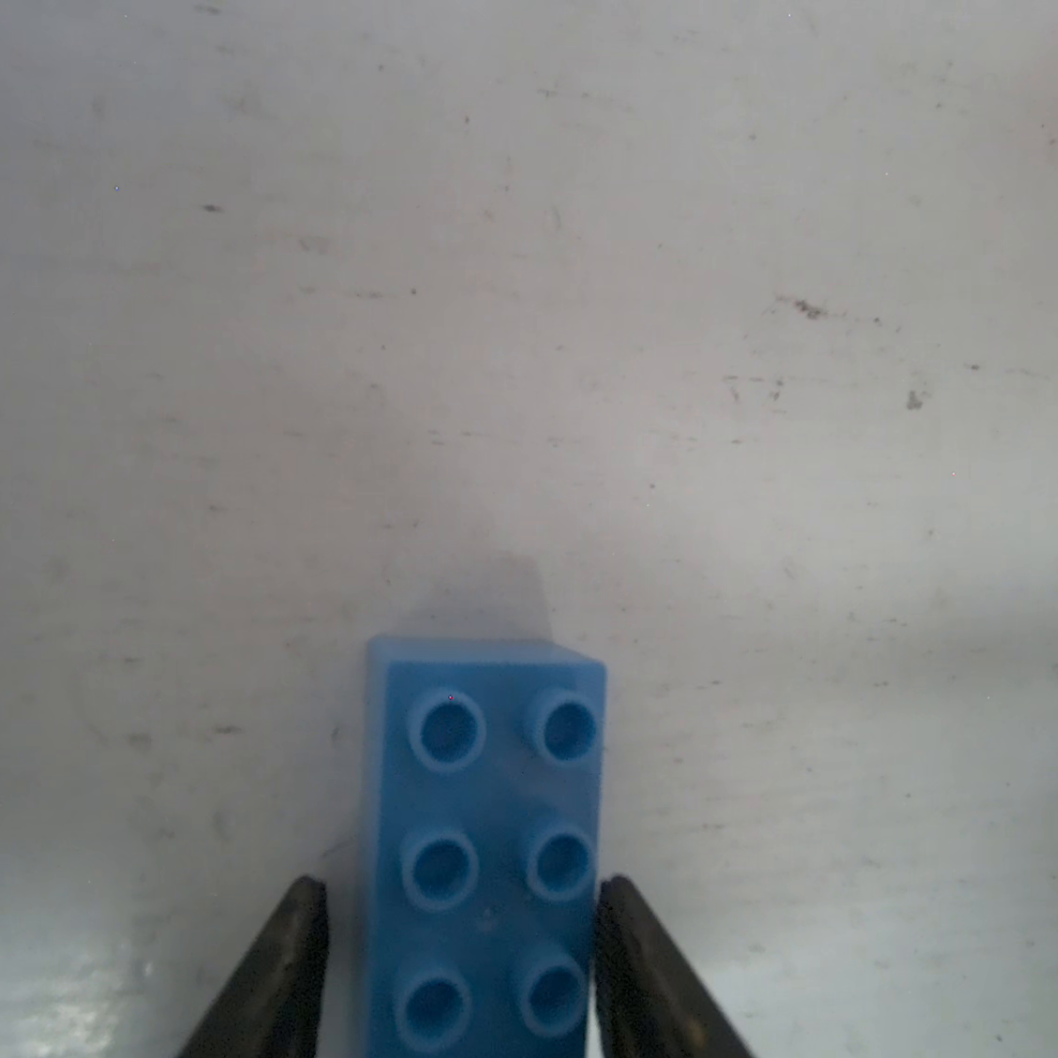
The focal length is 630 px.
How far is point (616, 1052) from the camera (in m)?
0.083
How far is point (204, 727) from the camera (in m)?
0.094
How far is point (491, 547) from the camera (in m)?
0.103
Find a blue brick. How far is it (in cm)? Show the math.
Location: (483, 712)
Endpoints: (362, 879), (595, 888)
Size in the image = √((595 − 362)² + (888 − 879)²) = 233 px
Actual size ≈ 3.1 cm
Distance from the camera = focal length × actual size ÷ size in the image = 630 × 3.1 ÷ 233 = 8.4 cm
